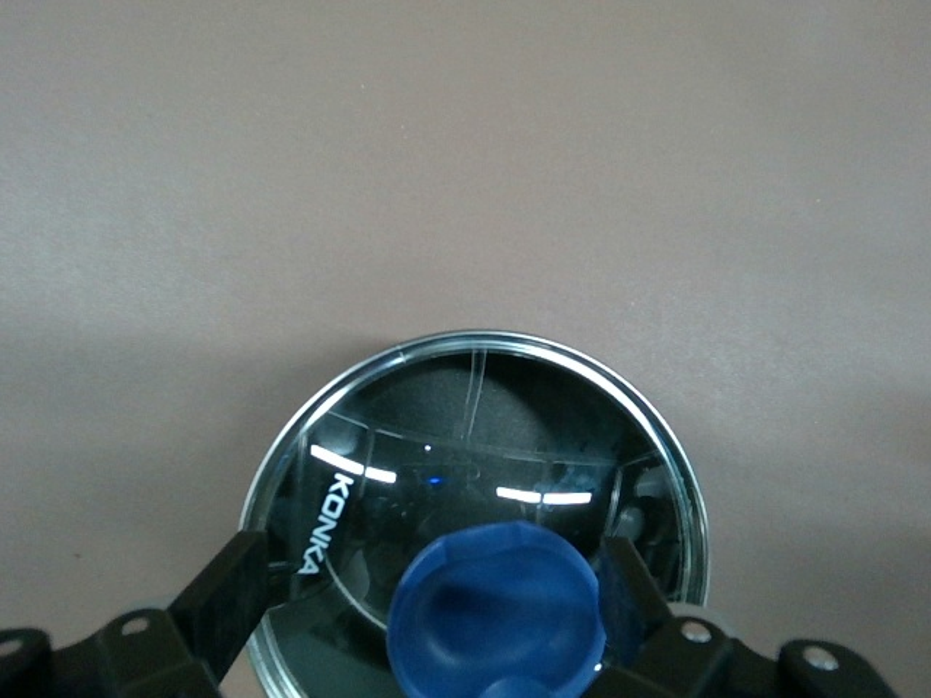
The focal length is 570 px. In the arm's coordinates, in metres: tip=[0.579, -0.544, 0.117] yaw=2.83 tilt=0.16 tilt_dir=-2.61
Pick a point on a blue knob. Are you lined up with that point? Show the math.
Blue knob: at (502, 610)
Spot straight below the gripper: (434, 568)
Offset right in the image ≈ 0.019 m
Offset up in the image ≈ -0.010 m
Image right, in the arm's axes = (cos(yaw), sin(yaw)) = (cos(2.83), sin(2.83)) = (-0.952, 0.307)
Image up, in the arm's axes = (-sin(yaw), cos(yaw)) = (-0.307, -0.952)
Move = offset right × image right + offset up × image up = 0.019 × (-0.952, 0.307) + (-0.010) × (-0.307, -0.952) = (-0.015, 0.015) m
Target = tip + move = (0.579, -0.544) + (-0.015, 0.015) = (0.564, -0.529) m
Length of the move = √((-0.015)² + 0.015²) = 0.021 m
Lined up (within 0.02 m)? 0.021 ≥ 0.02, so no
